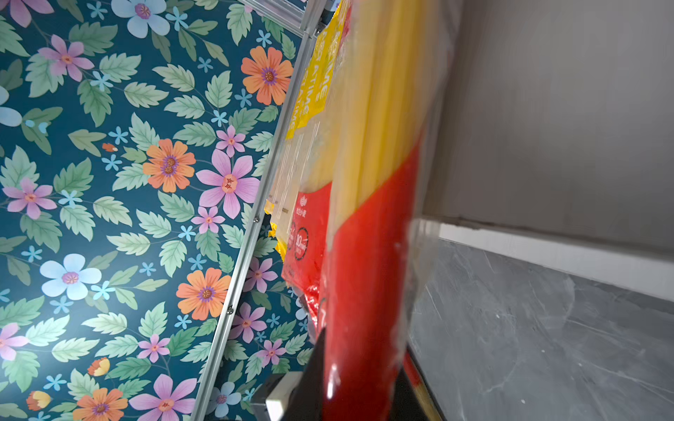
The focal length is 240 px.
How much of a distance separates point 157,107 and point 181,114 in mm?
41

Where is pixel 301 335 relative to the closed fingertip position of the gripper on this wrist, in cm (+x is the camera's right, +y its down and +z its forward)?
(-14.6, 30.4, 57.8)

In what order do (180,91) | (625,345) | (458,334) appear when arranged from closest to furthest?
(625,345)
(458,334)
(180,91)

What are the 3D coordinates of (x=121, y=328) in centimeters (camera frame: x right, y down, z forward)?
(-49.4, 24.8, 50.1)

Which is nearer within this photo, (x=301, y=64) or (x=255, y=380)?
(x=301, y=64)

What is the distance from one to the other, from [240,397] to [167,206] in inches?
19.59

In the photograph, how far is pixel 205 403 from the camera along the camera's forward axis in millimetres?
555

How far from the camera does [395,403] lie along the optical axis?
0.062 meters

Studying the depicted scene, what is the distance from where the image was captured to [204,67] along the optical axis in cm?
49.6

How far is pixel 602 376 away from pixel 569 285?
98mm

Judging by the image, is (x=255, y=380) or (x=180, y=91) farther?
(x=255, y=380)

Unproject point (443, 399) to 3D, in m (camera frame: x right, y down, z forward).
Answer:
(0.167, 0.342, 0.437)

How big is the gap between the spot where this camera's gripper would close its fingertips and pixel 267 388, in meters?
0.172

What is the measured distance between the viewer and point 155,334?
526 millimetres

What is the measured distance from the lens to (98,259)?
0.472m

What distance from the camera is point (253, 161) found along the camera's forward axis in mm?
559

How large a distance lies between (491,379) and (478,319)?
0.271ft

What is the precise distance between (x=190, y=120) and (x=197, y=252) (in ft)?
0.899

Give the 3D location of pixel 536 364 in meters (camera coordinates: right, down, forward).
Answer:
(0.258, 0.214, 0.332)

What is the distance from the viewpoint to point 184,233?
0.524 metres

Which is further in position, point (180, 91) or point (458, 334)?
point (180, 91)

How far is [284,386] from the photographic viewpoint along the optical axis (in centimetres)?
20.1

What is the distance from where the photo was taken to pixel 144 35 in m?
0.452

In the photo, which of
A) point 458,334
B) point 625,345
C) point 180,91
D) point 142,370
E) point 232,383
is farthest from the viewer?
point 232,383

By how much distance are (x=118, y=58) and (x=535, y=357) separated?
2.781ft

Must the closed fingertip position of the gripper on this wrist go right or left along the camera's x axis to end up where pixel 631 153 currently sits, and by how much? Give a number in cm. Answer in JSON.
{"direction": "right", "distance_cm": 5.6}

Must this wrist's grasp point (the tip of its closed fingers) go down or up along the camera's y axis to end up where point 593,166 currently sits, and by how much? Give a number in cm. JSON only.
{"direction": "up", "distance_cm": 5.8}
